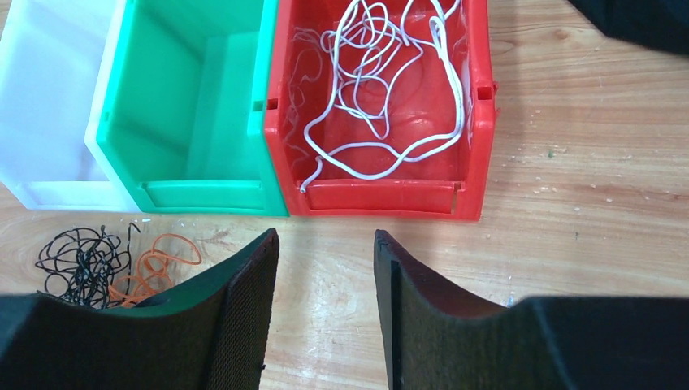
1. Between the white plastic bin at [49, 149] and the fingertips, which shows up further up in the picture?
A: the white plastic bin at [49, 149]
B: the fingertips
A
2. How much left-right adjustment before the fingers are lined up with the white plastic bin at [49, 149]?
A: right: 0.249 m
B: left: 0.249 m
B
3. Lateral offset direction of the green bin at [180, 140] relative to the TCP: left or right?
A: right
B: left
B
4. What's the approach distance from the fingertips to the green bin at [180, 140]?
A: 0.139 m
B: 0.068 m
A
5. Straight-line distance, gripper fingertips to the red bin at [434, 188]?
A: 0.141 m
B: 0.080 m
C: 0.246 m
B
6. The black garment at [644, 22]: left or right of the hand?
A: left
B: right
B
